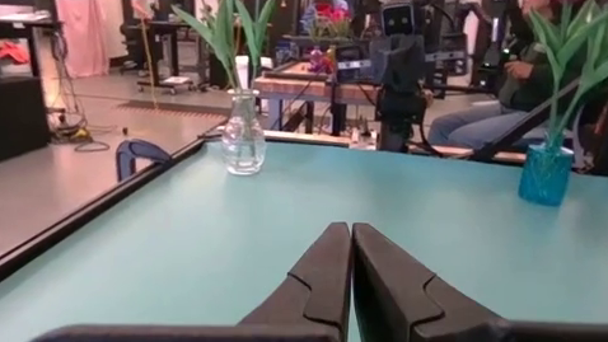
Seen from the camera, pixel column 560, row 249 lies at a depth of 18.9 in.
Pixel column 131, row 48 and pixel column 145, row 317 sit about 238.0 in from each other.
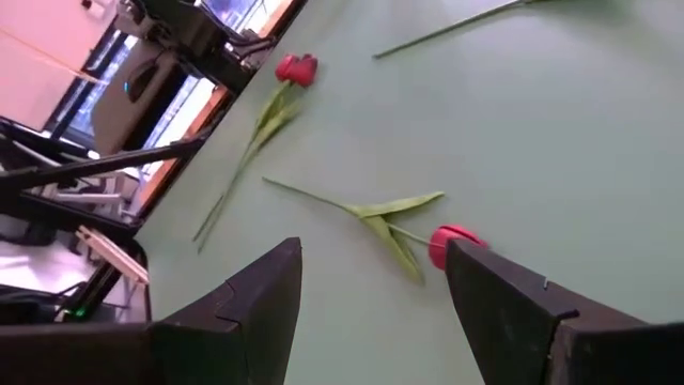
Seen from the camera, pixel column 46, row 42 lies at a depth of 95.3 in.
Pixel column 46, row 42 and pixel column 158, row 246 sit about 110.1 in from each other.
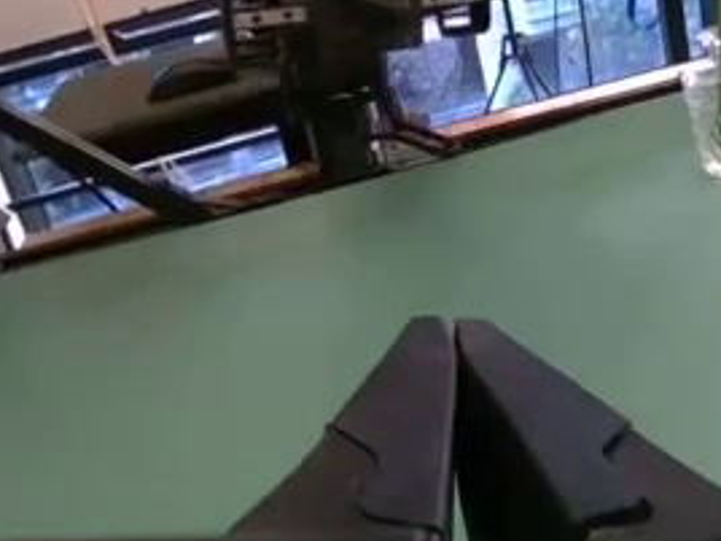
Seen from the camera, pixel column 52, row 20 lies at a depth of 127.6 in.
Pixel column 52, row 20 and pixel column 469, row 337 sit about 137.2 in from each other.
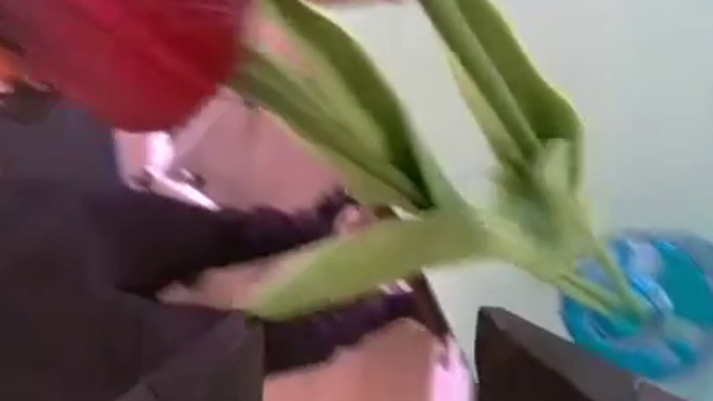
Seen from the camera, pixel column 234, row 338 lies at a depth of 3.4 in.
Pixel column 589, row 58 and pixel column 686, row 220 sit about 4.1 in from each other.
